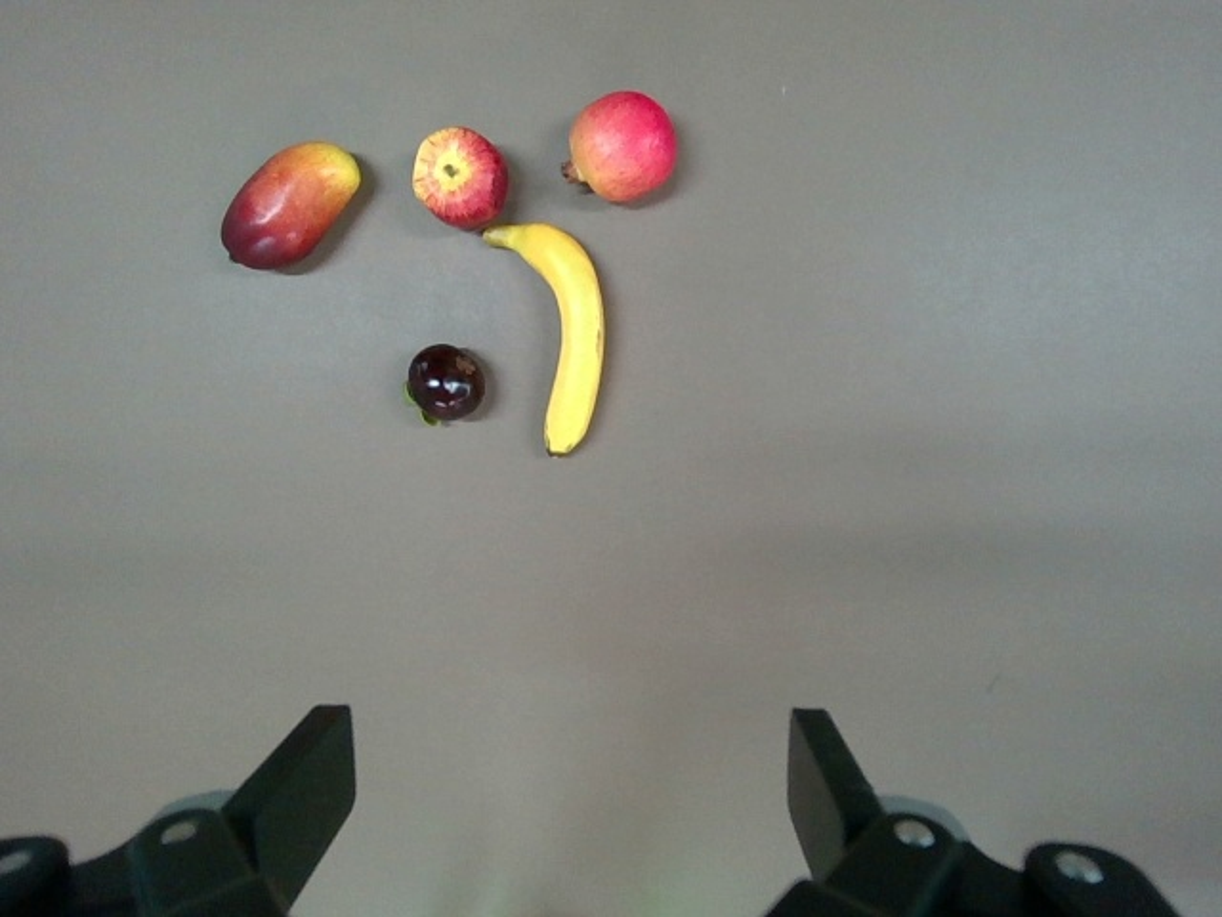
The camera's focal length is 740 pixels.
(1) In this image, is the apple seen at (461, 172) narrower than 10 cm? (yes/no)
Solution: Yes.
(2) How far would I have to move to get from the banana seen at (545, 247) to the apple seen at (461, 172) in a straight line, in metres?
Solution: They're about 0.081 m apart.
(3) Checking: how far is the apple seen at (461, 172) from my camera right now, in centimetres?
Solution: Roughly 53.4 cm from the viewpoint.
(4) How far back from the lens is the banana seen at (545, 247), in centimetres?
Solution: 57.1 cm.
